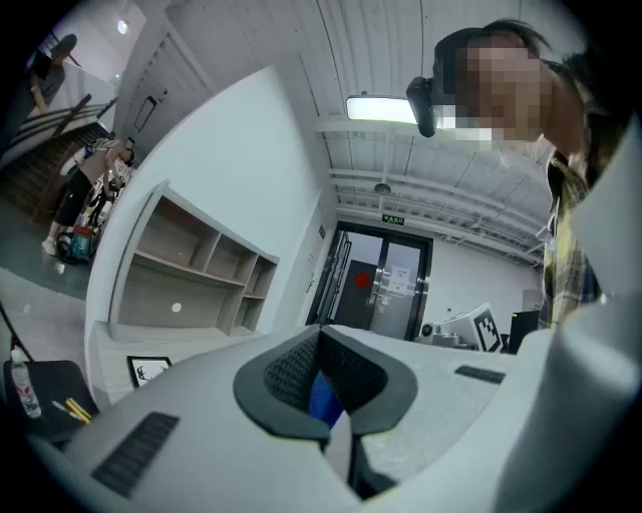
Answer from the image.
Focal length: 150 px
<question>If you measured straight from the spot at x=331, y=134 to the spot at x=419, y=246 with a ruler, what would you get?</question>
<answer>About 251 cm.</answer>
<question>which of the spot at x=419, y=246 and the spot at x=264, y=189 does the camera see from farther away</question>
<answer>The spot at x=419, y=246.</answer>
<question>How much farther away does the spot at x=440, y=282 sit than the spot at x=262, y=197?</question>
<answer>About 125 cm.</answer>
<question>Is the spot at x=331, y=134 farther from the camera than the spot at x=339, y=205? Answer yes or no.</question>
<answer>No.</answer>
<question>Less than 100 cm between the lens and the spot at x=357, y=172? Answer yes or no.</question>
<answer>No.</answer>
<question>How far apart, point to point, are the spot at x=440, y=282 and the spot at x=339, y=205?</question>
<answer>About 235 cm.</answer>
